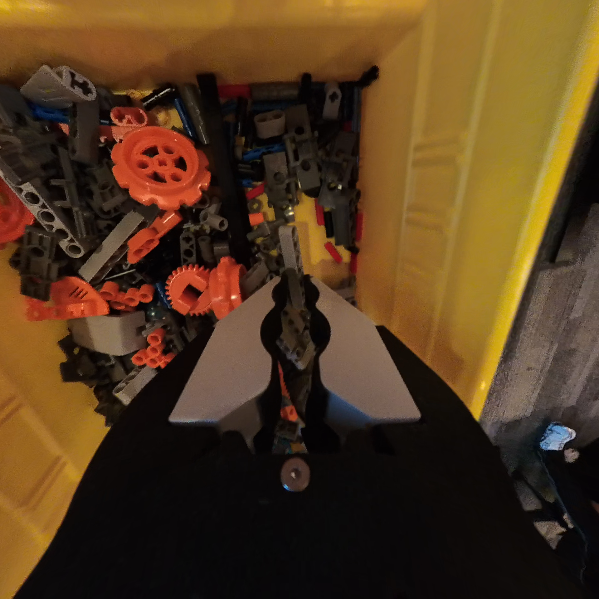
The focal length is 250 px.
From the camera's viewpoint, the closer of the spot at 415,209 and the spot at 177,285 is the spot at 415,209.
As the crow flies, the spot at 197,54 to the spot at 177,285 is 9.6 cm.
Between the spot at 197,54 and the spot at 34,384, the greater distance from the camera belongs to the spot at 34,384.
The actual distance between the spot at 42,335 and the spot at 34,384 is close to 2.5 cm.
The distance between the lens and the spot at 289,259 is 13.9 cm.
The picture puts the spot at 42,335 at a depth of 13.5 cm.
